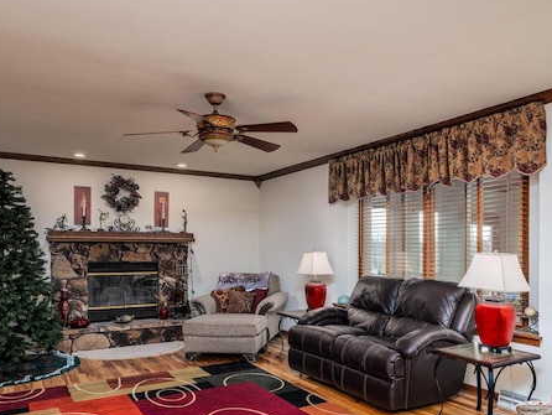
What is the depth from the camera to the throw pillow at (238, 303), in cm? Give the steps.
Edges: (227, 301), (253, 301)
True size across the view ≈ 33.5 cm
Size in pixels = 253 − 227 = 26 px
Focal length ≈ 490 px
Distance = focal length × true size / size in pixels = 490 × 33.5 / 26 = 631.3 cm
